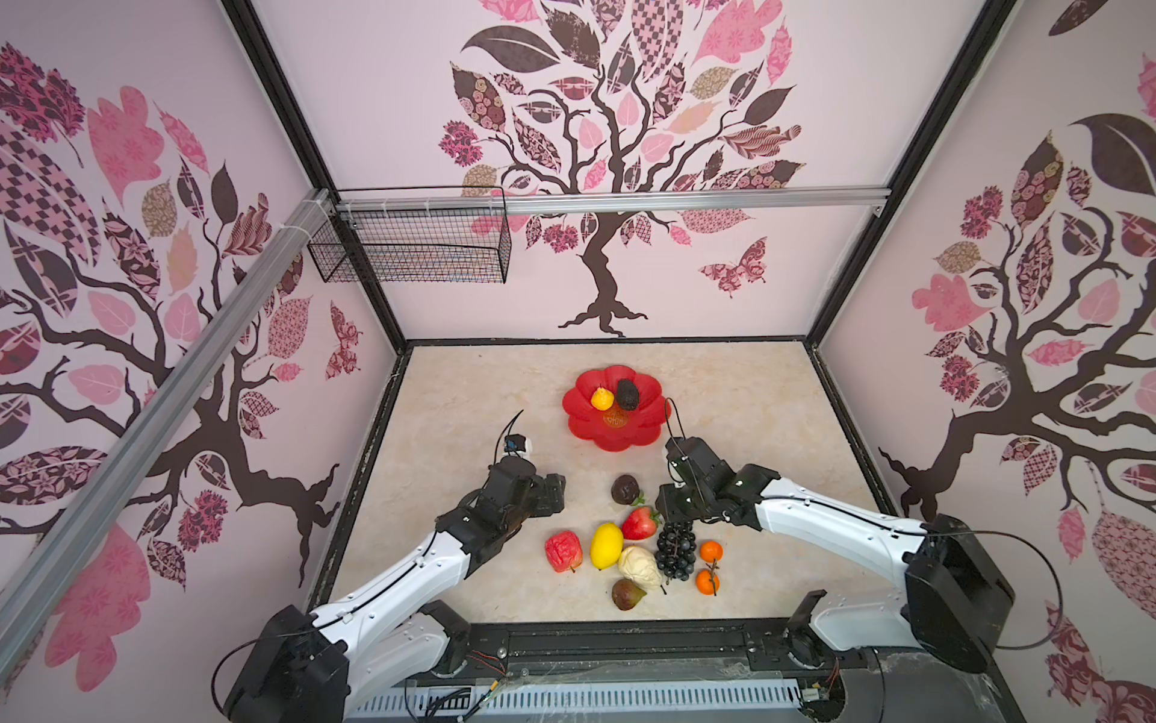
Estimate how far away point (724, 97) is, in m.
0.817
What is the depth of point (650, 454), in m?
1.002
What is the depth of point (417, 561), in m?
0.528
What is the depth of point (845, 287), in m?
1.111
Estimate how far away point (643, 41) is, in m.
0.746
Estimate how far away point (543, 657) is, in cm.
75.8
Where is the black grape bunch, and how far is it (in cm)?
(677, 544), 84.3 cm
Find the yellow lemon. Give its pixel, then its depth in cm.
(607, 541), 83.2 cm
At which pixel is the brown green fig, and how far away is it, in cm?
(626, 594), 77.3 cm
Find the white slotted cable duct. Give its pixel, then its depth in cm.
(387, 704), 71.0 cm
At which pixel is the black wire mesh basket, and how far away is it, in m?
(349, 247), 0.983 m
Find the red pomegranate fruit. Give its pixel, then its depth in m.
(565, 550), 0.808 m
